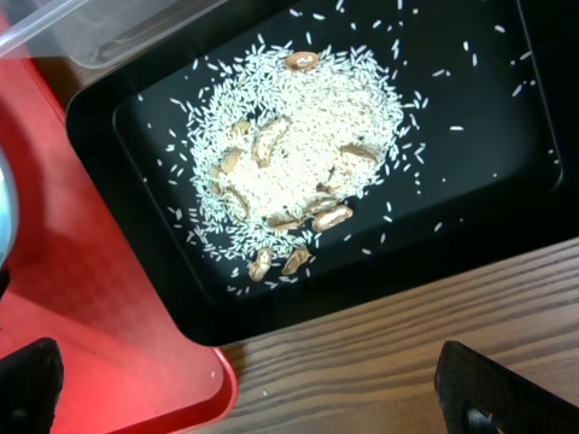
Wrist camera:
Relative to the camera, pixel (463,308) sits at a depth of 28.6 cm.
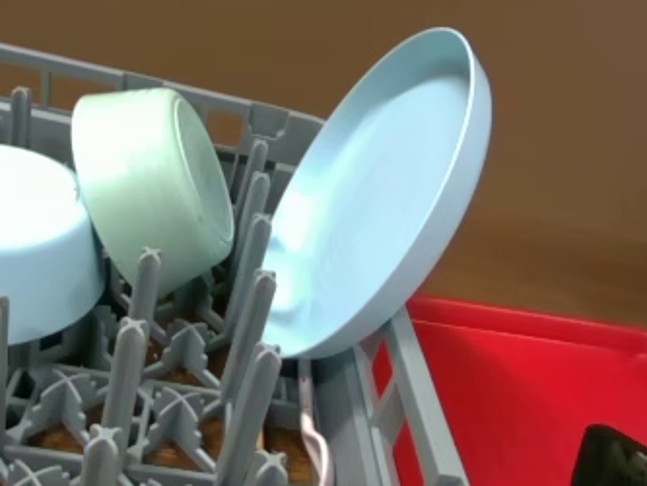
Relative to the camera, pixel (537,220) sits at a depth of 69.4 cm.
